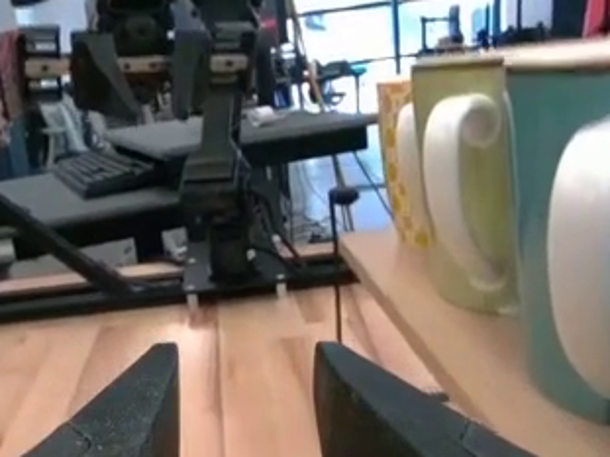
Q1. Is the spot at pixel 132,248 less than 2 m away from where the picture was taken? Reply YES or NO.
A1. YES

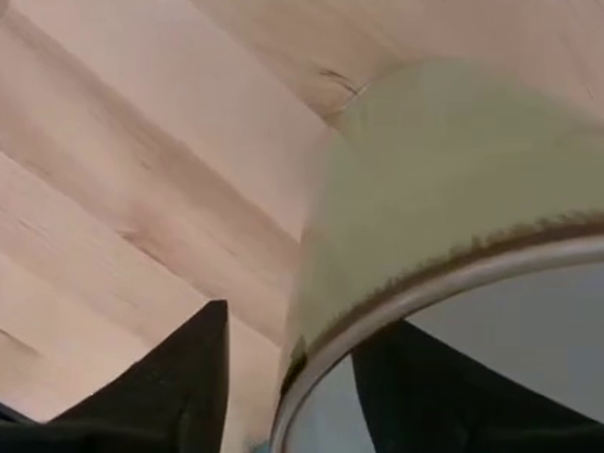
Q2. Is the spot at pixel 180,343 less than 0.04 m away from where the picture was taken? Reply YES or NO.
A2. NO

